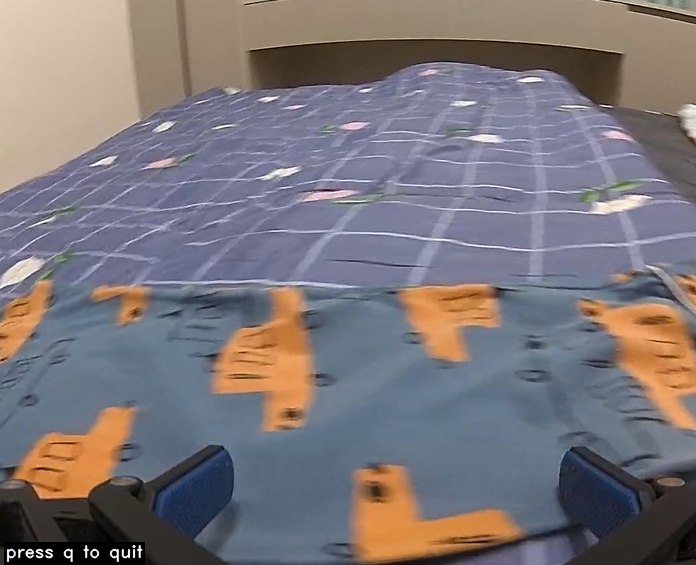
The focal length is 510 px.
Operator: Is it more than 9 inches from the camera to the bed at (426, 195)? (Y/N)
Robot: Y
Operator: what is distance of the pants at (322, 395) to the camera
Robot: 8.2 inches
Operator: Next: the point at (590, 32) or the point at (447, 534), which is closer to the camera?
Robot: The point at (447, 534)
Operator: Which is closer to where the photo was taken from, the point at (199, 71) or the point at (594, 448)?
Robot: The point at (594, 448)
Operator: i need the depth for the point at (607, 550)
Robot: 2.3 inches
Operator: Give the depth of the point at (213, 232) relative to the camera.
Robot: 15.9 inches
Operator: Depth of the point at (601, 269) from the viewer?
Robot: 11.5 inches
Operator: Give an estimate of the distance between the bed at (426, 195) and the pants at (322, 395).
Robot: 10.3 inches
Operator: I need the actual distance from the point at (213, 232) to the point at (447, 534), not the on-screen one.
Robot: 12.7 inches
